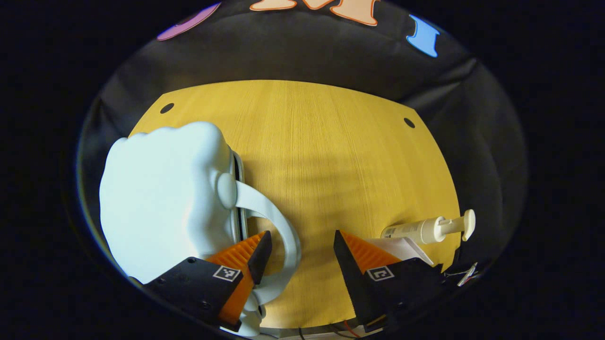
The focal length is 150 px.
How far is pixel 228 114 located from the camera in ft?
1.078

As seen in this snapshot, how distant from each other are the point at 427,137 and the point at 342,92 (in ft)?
1.373

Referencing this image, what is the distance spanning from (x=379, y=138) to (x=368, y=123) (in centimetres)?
6.3

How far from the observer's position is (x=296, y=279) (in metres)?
0.198

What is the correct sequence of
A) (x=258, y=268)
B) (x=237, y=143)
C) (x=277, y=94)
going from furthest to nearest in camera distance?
(x=277, y=94)
(x=237, y=143)
(x=258, y=268)

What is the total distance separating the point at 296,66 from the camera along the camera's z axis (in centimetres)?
36.8

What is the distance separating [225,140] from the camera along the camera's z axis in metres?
0.296

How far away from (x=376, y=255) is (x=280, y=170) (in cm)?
23.3

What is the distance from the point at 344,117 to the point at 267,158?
10.03 inches

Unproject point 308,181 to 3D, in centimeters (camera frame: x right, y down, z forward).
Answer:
(1.2, 1.6, 28.5)

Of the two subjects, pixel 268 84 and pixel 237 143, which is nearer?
pixel 237 143

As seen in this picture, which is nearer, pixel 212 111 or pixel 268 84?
pixel 212 111

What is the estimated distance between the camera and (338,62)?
34.6 centimetres

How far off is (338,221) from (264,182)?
6.21 inches

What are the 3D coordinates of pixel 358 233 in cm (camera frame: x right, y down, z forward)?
(10.5, 12.9, 25.3)

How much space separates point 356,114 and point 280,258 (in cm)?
46.1

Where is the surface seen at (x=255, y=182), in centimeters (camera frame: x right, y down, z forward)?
(-8.5, 1.9, 26.5)

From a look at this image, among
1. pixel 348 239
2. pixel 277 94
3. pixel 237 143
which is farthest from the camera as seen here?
pixel 277 94

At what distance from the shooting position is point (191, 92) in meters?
0.355

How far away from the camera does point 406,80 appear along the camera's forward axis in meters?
0.375

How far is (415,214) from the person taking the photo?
0.290 metres

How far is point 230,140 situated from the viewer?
0.975ft
